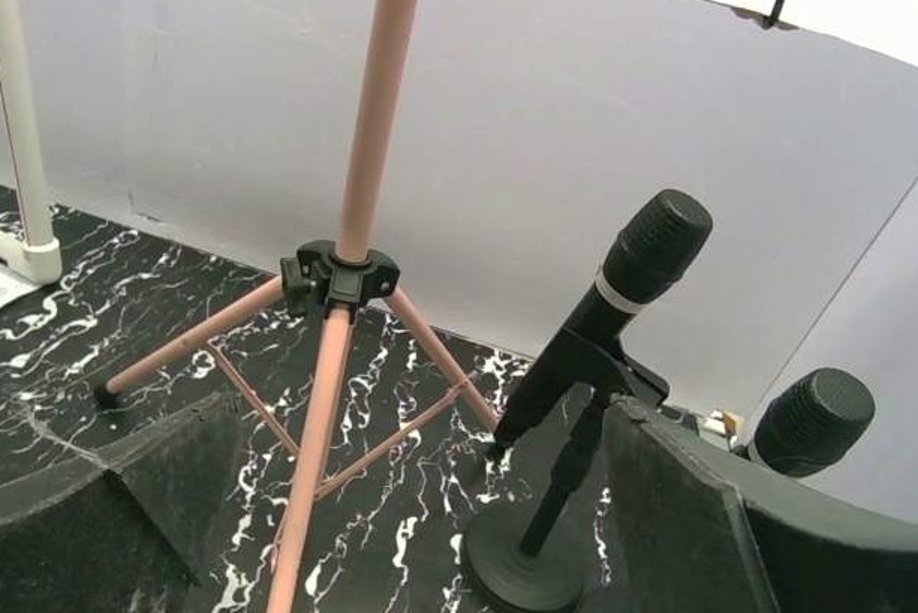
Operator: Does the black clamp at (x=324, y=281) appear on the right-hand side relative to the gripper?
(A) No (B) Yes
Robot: (A) No
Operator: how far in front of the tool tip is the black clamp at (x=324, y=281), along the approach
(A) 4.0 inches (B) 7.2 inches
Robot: (B) 7.2 inches
